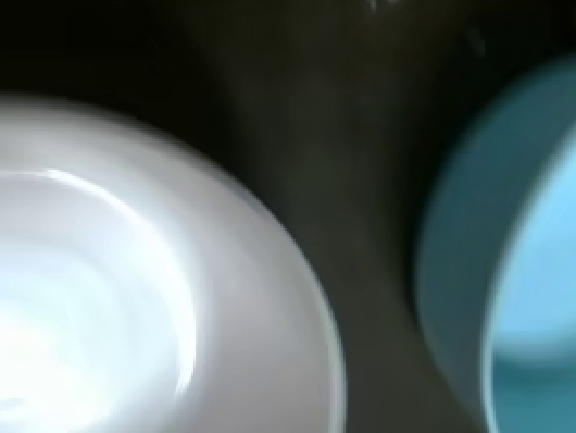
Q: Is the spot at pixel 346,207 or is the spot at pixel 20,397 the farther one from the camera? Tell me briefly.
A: The spot at pixel 346,207 is further.
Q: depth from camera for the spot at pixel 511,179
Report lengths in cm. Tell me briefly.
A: Around 15.1 cm.
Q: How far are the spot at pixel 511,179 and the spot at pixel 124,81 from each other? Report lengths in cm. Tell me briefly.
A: Around 8.2 cm, point to point.
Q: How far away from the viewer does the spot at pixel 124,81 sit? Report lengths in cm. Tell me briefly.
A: Looks like 14.8 cm.
